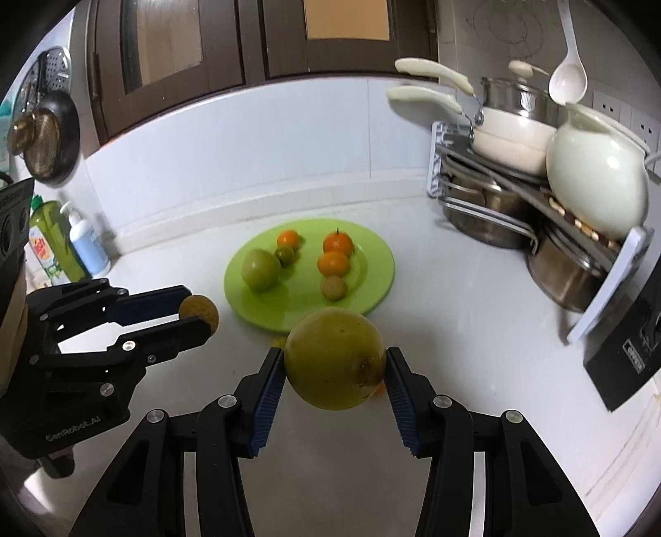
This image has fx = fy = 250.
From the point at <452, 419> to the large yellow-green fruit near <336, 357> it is 49 millimetres.
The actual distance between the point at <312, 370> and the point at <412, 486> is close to 150 millimetres.
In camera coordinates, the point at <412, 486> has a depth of 145 millimetres.
